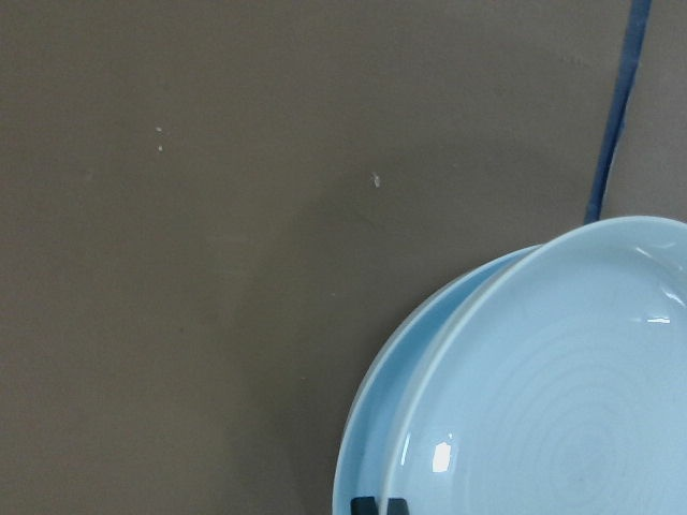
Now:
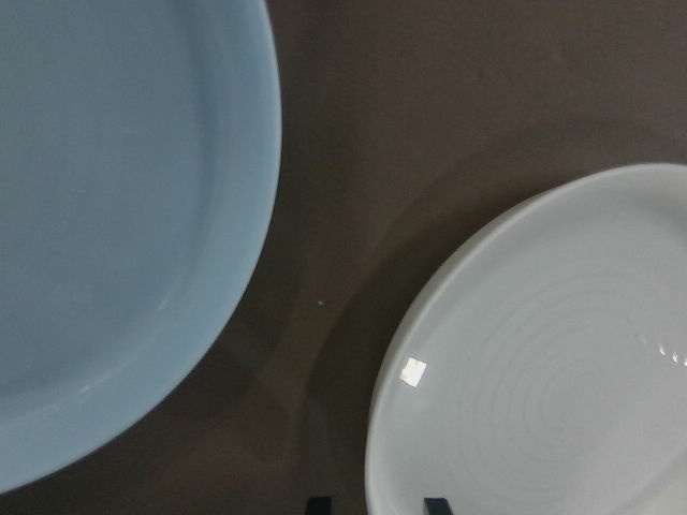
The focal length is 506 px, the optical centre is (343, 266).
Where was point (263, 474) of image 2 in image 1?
out of view
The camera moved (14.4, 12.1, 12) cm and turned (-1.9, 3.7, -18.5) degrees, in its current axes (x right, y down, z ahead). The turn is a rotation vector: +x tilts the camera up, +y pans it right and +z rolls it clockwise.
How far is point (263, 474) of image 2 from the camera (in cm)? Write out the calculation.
Match in image 1: out of view, so can't triangulate
Depth by eye: about 16.9 cm
